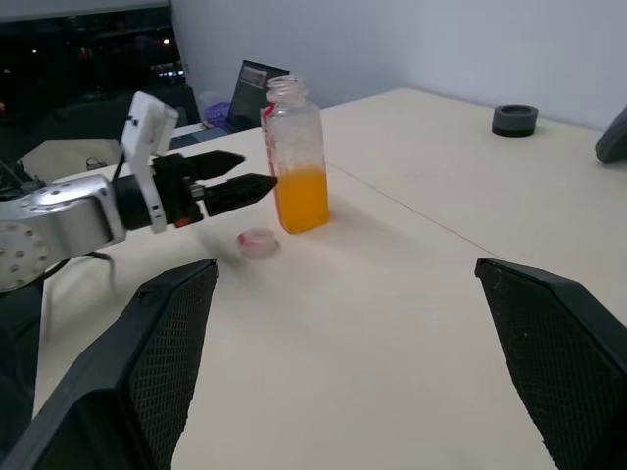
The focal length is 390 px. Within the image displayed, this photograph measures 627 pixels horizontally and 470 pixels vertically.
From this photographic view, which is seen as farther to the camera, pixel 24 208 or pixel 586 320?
pixel 24 208

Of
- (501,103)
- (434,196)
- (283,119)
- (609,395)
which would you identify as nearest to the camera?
(609,395)

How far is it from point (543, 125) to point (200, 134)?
77.2cm

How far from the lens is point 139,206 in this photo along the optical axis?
1.045 feet

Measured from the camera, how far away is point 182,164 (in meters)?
0.33

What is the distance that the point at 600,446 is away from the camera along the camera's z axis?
6.1 cm

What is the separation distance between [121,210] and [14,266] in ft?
0.28

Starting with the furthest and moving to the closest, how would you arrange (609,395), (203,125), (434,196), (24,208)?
(203,125) → (434,196) → (24,208) → (609,395)

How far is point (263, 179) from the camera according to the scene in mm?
352

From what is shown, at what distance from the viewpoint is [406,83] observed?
0.81m

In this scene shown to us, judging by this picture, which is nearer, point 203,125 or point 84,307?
point 84,307

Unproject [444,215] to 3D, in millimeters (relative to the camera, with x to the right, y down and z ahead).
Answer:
(145, -22, 413)

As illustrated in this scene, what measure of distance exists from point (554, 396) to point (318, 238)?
33.5 cm

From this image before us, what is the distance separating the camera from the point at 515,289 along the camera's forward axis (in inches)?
3.33

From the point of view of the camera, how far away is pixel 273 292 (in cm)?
33.9

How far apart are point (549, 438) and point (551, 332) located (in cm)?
2.1

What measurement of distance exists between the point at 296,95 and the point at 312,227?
137 millimetres

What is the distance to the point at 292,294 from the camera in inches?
13.16

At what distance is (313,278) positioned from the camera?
0.35 m

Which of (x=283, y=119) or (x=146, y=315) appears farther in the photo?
(x=283, y=119)

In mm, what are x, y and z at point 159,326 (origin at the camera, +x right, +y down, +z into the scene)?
(-26, 16, 67)

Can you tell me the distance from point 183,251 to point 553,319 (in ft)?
1.23

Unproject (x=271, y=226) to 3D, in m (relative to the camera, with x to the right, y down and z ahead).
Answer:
(-0.041, -0.011, 0.428)
